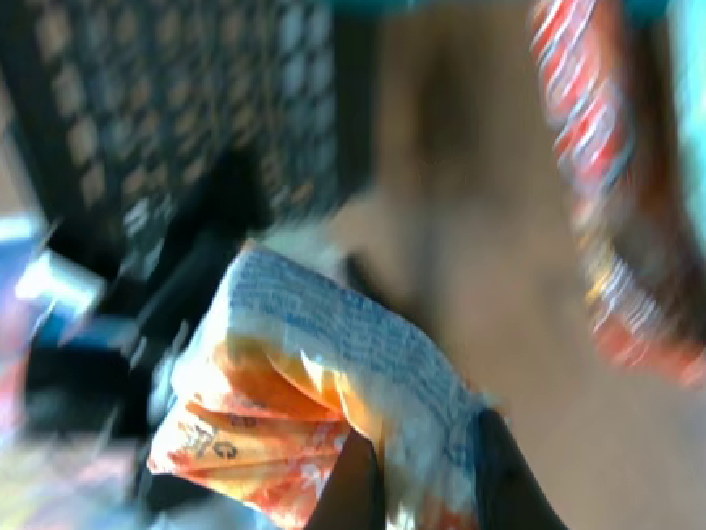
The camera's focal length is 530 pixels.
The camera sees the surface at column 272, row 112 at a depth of 44.8 cm.
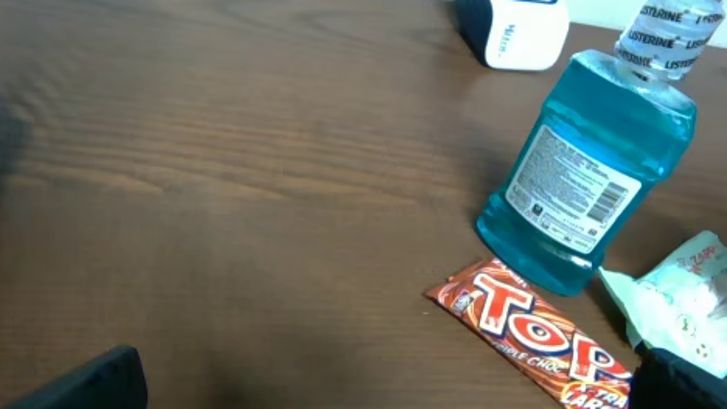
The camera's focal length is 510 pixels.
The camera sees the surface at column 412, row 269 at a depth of 29.6 cm.
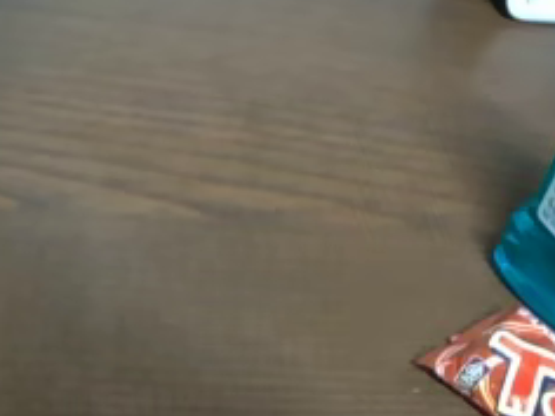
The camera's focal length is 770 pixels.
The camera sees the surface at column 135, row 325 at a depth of 27.6 cm.
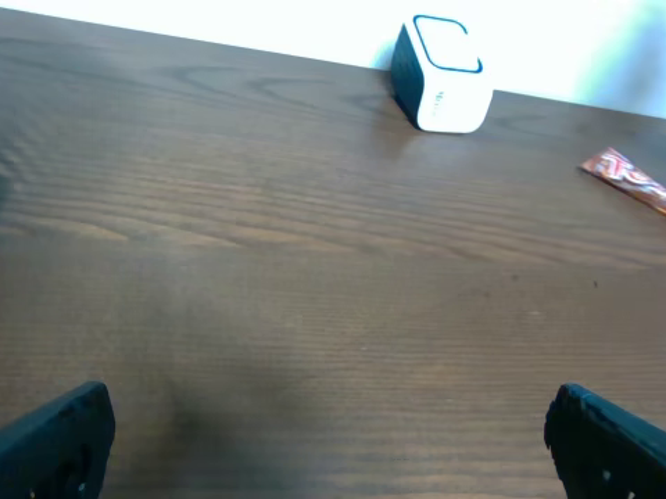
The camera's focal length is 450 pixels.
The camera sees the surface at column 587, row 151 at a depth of 57.1 cm.
